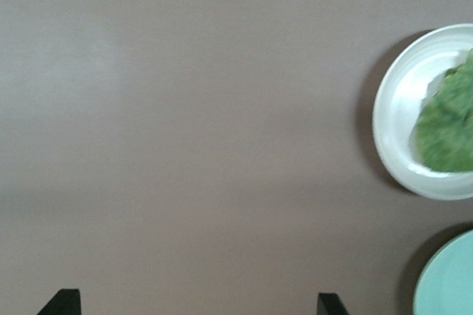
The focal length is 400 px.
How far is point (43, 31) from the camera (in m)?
0.446
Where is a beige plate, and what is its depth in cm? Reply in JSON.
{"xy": [397, 115], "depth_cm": 46.7}
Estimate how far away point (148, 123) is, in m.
0.467
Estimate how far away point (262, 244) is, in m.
0.497
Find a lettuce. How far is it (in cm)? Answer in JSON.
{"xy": [456, 121], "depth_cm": 45.9}
